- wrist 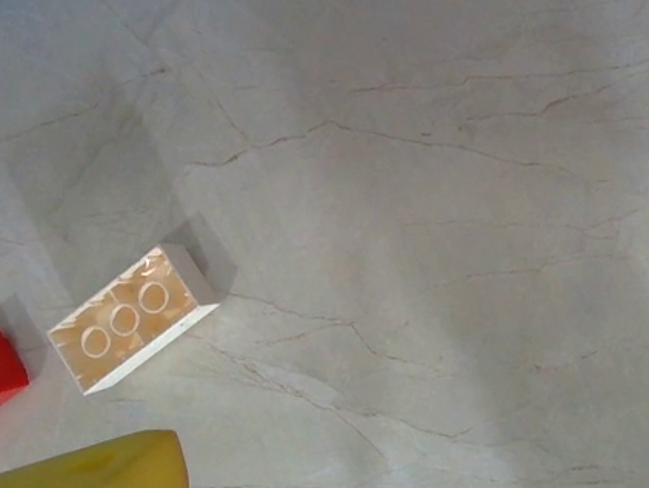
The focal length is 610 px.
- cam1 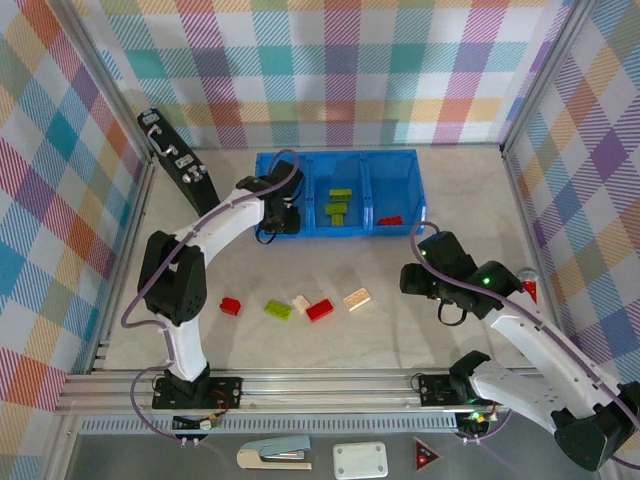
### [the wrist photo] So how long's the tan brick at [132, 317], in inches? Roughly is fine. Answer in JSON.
{"value_in": 3}

